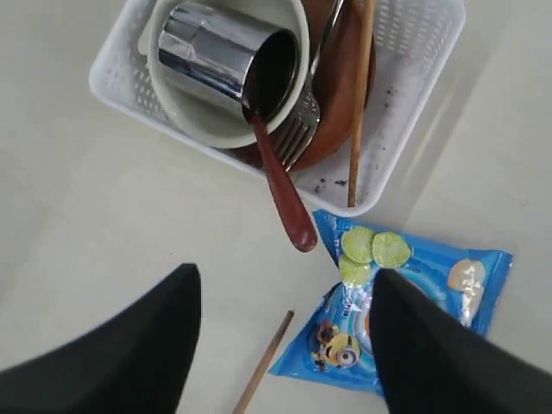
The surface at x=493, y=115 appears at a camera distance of 32.0 cm.
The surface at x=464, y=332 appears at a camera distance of 8.4 cm.
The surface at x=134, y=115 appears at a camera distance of 28.7 cm.
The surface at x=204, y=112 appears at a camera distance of 31.2 cm.
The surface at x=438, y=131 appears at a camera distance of 32.8 cm.
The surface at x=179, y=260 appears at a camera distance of 36.2 cm.
